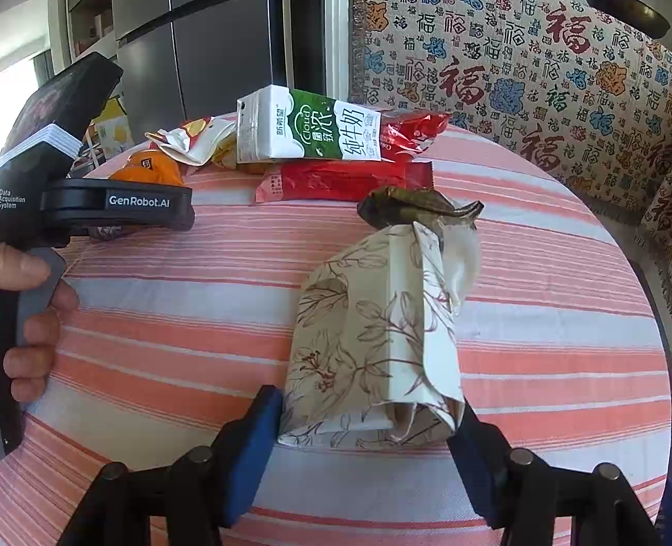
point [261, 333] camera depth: 14.5 centimetres
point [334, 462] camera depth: 10.1 centimetres
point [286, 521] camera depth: 8.4 centimetres
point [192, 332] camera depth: 14.6 centimetres
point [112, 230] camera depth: 20.9 centimetres
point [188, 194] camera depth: 17.2 centimetres
